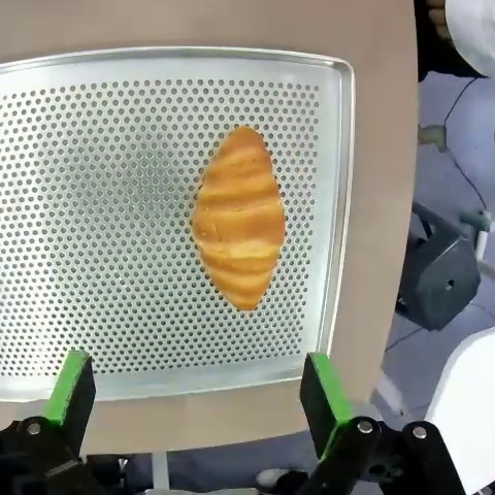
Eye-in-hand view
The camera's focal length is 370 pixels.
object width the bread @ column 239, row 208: 7 cm.
